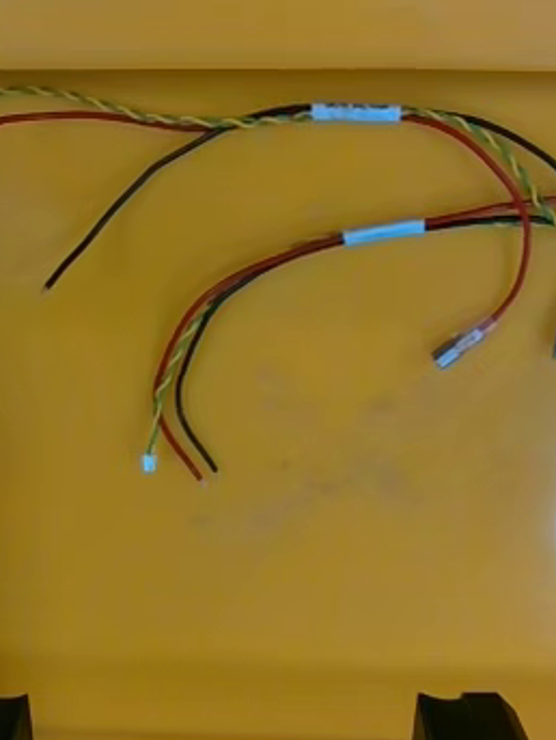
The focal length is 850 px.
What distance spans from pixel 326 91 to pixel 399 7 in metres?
0.070

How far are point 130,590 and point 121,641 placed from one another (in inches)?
1.04

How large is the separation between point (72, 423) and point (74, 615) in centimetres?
8.5

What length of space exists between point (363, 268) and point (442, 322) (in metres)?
0.031

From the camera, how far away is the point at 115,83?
0.224 m

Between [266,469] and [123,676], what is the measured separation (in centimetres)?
11.2

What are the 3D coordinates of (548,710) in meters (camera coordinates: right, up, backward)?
(0.104, -0.132, -0.346)

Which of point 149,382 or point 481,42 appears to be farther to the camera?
point 149,382

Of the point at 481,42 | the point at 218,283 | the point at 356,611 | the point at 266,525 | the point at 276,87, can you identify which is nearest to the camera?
the point at 481,42

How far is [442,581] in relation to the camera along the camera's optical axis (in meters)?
0.312

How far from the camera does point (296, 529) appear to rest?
0.984 feet

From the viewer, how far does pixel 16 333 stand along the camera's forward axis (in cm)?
26.1

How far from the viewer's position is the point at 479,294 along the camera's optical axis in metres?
0.257

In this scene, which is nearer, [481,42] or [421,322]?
[481,42]

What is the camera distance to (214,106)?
22.8 centimetres

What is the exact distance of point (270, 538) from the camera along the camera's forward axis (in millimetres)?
302

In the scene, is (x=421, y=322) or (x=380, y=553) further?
(x=380, y=553)

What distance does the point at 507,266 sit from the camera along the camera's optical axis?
25.3 cm

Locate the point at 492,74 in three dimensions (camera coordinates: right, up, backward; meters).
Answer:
(0.057, 0.079, -0.226)

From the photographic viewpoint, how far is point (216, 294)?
10.01 inches

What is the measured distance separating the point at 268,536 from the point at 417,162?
13.9cm

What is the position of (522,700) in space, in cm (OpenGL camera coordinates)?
(9.4, -12.7, -34.3)

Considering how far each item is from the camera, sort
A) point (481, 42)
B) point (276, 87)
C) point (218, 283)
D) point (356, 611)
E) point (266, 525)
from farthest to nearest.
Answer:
point (356, 611) → point (266, 525) → point (218, 283) → point (276, 87) → point (481, 42)
